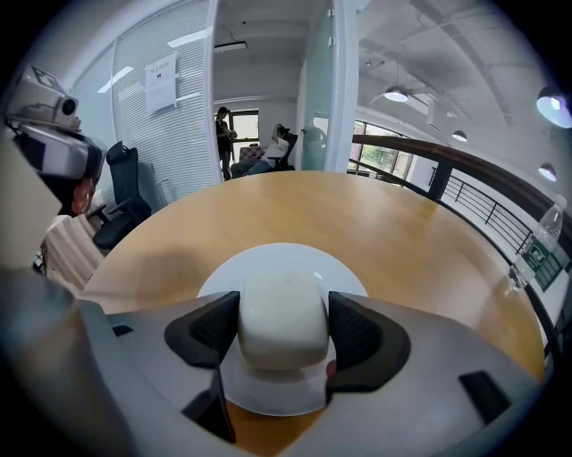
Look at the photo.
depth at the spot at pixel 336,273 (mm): 133
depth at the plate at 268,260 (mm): 148
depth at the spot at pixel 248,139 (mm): 3571
